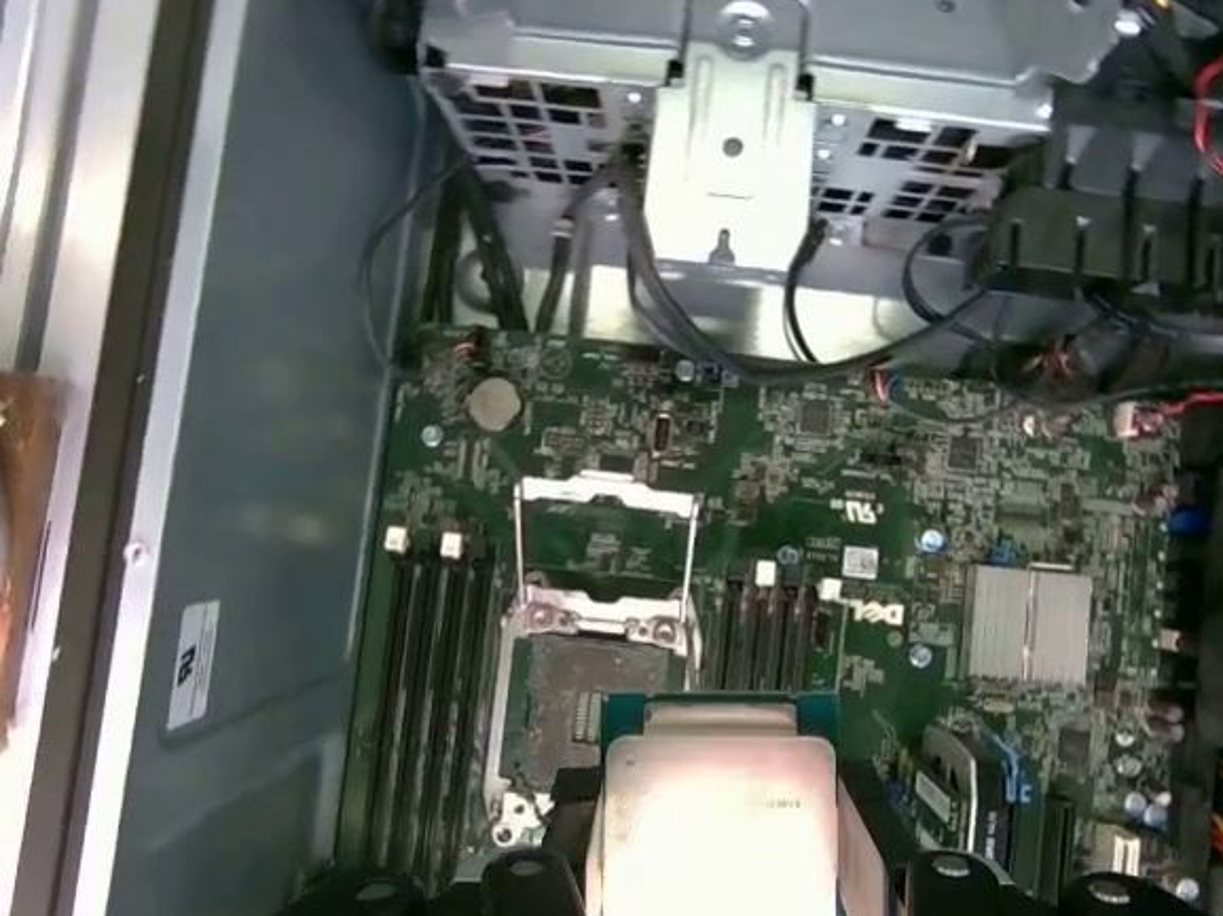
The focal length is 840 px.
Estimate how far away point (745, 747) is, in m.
0.153
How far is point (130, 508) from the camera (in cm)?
17.2
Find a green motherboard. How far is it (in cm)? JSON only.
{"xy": [961, 578], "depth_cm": 32.0}
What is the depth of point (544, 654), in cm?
31.4
